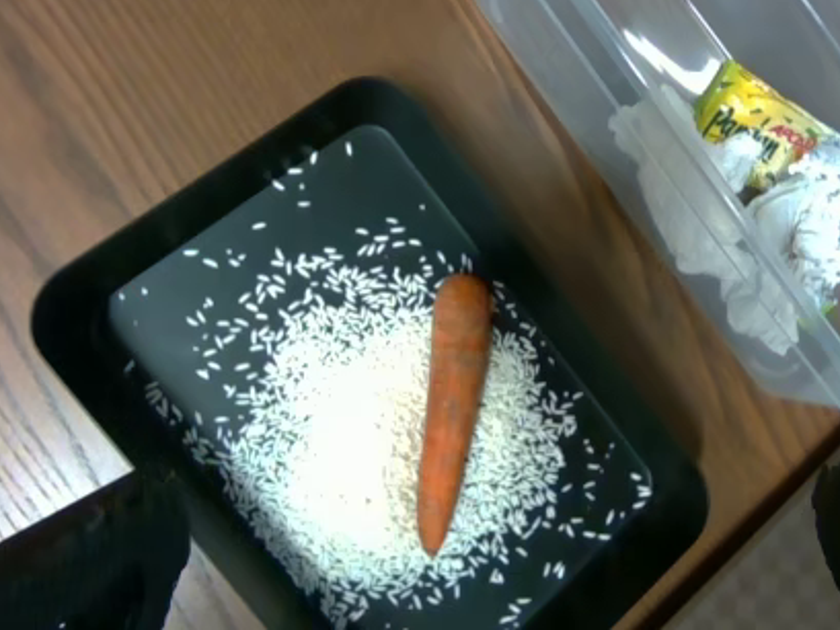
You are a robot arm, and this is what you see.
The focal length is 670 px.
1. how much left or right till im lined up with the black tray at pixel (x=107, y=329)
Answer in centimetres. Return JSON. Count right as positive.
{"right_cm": -18}
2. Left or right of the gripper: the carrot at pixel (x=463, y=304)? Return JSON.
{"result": "left"}
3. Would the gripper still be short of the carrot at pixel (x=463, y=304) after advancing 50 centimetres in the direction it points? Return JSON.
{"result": false}
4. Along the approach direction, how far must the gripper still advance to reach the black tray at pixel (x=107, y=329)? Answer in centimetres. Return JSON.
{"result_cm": 18}
